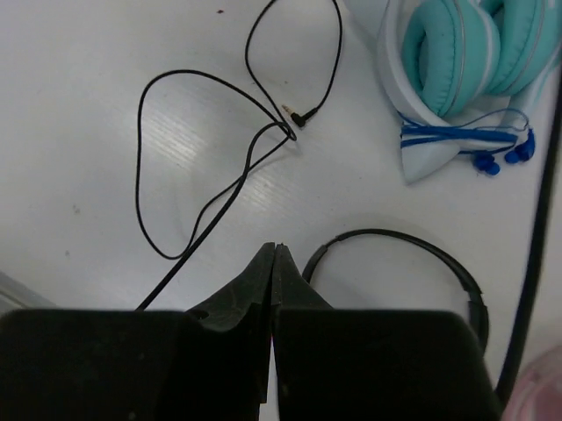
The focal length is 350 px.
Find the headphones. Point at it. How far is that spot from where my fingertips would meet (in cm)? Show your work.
Where the fingertips would meet: at (275, 252), depth ≈ 14.9 cm
Headphones: at (465, 50), depth ≈ 23.6 cm
Forward = object depth − fingertip depth = 23.6 − 14.9 = 8.7 cm
Right of the fingertips ≈ 12.9 cm
Down from the fingertips ≈ -12.8 cm
Distance = √(forward² + right² + down²) = √(8.7² + 12.9² + (-12.8)²) = 20.1 cm
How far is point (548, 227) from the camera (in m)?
0.305
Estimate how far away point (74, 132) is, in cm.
31.2
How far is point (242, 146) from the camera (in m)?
0.311
